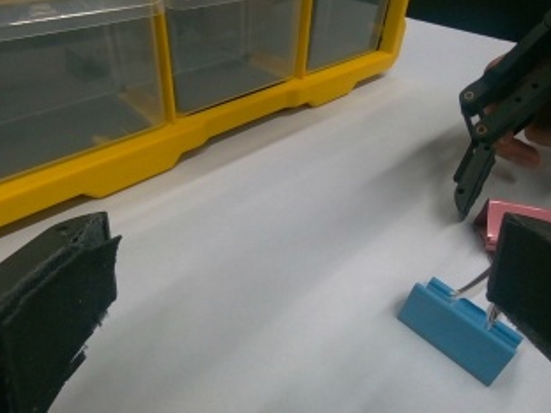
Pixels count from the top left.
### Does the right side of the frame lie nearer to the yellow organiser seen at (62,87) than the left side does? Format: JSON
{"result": "no"}

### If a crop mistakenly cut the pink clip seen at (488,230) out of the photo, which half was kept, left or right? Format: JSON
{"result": "left"}

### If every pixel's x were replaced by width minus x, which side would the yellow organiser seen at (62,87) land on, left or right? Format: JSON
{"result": "right"}

